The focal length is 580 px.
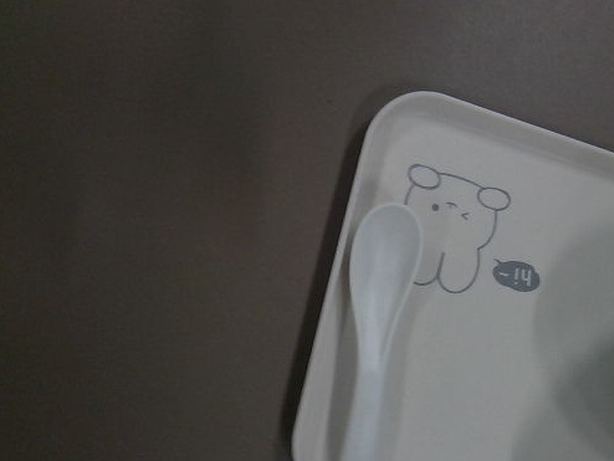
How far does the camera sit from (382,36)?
30.9 cm

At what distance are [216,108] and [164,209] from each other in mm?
57

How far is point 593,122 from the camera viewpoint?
1.070ft

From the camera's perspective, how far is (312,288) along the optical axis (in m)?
0.30

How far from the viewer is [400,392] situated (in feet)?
0.99

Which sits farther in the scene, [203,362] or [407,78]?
[407,78]

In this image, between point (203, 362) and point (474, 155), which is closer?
point (203, 362)

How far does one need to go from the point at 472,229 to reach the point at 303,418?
135 mm

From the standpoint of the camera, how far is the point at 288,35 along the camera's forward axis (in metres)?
0.30

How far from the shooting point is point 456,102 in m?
0.31

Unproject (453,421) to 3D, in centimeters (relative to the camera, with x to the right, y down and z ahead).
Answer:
(7.9, 10.4, 30.6)

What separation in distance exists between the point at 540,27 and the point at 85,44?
24.0cm

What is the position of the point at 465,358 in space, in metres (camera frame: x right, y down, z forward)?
(0.086, 0.070, 0.309)

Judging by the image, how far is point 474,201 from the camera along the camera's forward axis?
313 millimetres

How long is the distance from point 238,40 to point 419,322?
0.17 metres

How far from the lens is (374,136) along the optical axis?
30.2 cm

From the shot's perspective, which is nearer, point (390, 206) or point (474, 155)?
point (390, 206)

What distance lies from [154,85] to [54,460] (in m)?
0.19

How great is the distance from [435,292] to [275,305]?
8.6 centimetres

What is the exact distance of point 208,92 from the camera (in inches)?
11.64

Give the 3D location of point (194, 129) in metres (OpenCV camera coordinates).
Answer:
(-0.056, -0.050, 0.294)
